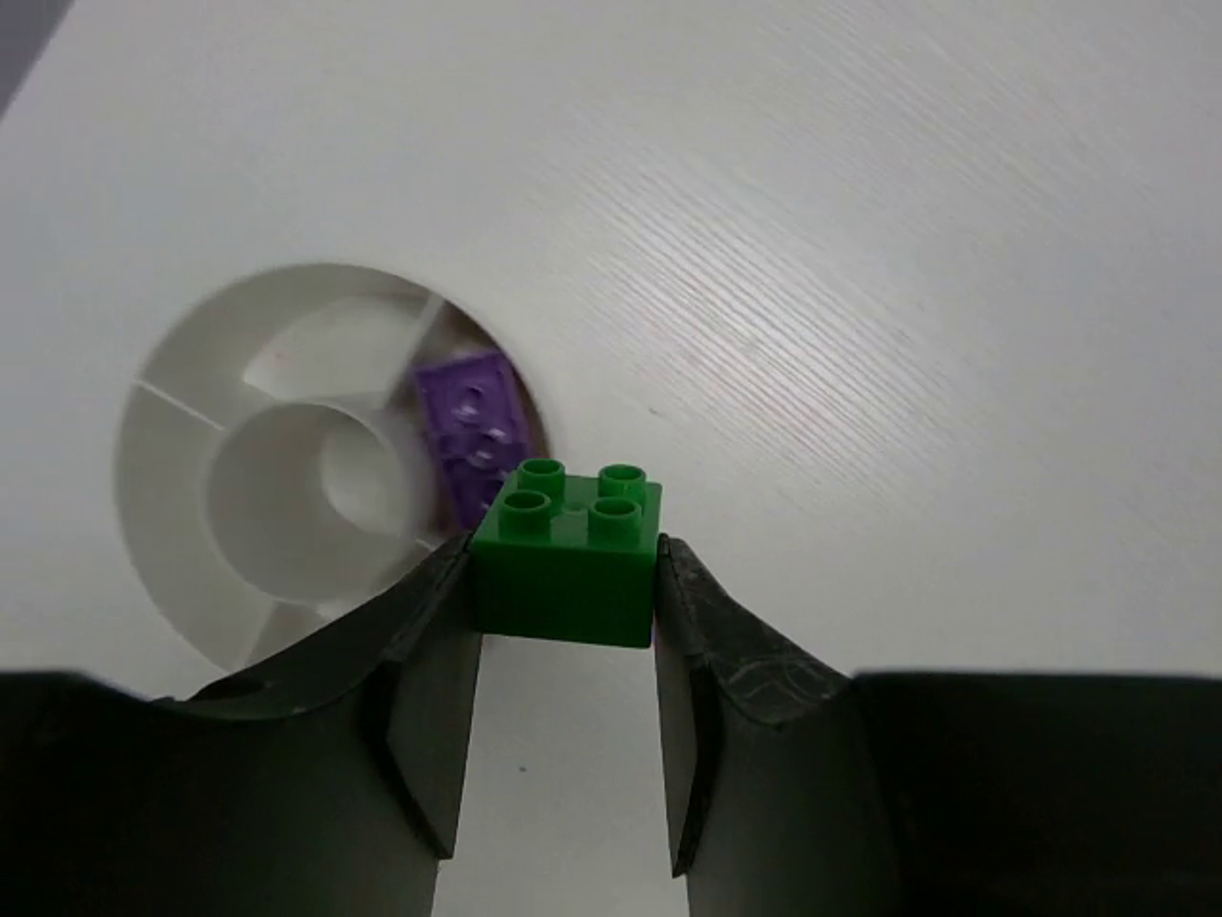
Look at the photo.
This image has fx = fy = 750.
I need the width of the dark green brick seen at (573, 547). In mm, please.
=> about 32 mm
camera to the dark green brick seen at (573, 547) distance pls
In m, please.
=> about 0.130 m
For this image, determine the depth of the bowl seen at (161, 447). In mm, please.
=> about 258 mm
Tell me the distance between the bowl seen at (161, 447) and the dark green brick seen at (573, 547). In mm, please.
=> about 197 mm
